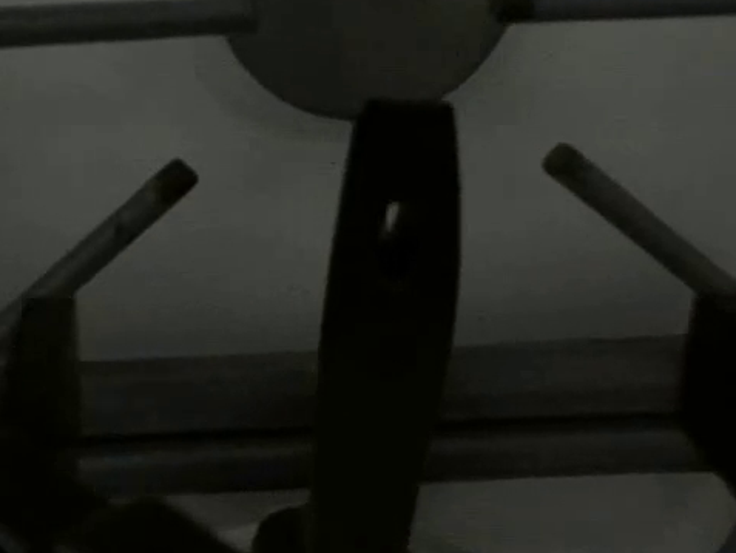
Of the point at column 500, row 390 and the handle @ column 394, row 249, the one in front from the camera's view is the handle @ column 394, row 249.
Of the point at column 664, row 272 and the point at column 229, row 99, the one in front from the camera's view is the point at column 229, row 99.
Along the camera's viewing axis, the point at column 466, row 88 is 273 mm out.
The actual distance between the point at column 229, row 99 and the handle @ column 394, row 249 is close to 92 mm.
